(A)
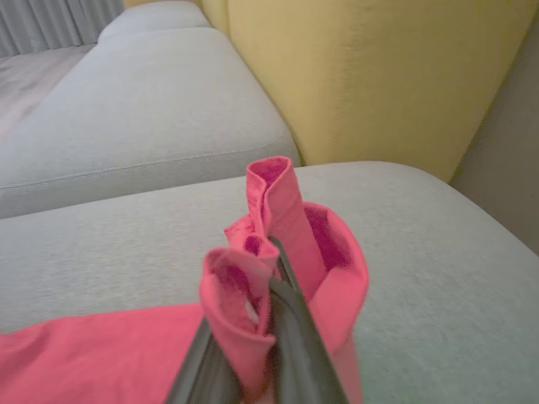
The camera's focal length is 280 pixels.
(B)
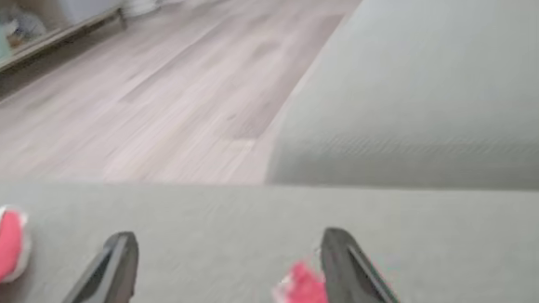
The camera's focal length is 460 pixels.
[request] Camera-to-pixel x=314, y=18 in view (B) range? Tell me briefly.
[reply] Pixel x=314, y=18 in view (B) is at a depth of 225.5 centimetres.
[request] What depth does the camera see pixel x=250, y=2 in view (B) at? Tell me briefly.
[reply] Pixel x=250, y=2 in view (B) is at a depth of 287.7 centimetres.
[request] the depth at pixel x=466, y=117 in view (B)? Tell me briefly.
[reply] From the lens, pixel x=466, y=117 in view (B) is about 46.4 centimetres away.
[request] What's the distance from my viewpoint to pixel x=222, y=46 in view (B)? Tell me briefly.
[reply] From the lens, pixel x=222, y=46 in view (B) is about 218.0 centimetres away.
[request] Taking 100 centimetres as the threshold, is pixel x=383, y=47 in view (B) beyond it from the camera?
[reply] No.
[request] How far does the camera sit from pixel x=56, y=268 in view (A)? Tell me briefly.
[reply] The z-distance from the camera to pixel x=56, y=268 in view (A) is 22.1 centimetres.
